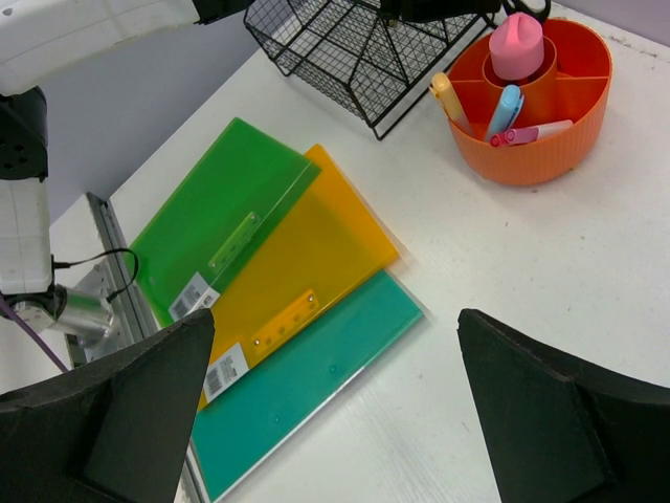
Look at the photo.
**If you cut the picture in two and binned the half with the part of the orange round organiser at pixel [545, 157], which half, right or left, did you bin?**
right

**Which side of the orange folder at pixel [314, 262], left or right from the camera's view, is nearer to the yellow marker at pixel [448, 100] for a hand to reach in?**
right

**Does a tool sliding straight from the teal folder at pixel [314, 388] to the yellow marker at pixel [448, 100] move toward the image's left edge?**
no

